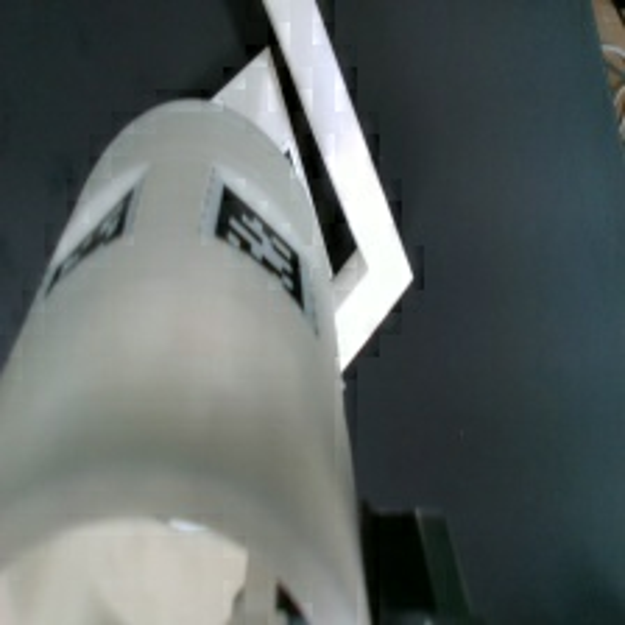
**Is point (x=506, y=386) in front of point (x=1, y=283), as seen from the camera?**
No

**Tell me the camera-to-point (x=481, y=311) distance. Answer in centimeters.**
The camera is 30.2 cm from point (x=481, y=311).

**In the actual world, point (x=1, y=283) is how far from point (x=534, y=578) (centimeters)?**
The distance is about 38.6 cm.

